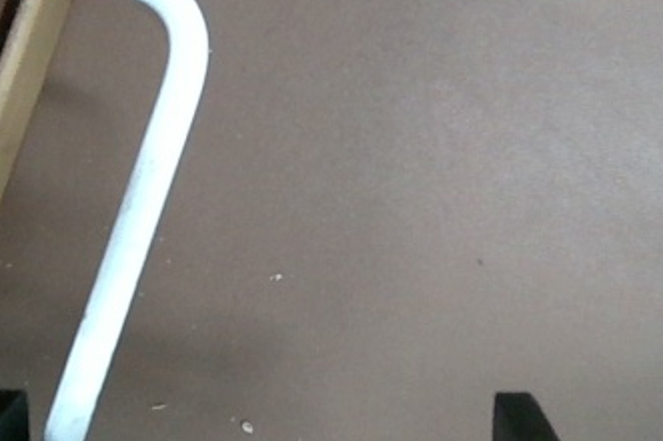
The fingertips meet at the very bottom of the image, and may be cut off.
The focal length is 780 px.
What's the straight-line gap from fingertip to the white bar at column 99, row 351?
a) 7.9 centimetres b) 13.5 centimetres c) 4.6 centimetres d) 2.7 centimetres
c) 4.6 centimetres
